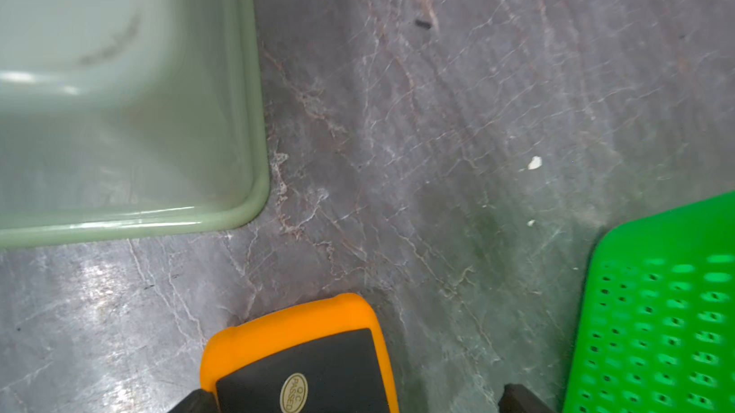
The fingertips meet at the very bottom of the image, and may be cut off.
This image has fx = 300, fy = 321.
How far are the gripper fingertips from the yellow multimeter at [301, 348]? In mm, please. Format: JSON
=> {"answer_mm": 27}
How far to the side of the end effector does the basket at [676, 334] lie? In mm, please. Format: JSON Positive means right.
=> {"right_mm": 133}
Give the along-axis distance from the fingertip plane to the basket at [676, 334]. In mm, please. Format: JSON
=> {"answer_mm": 33}
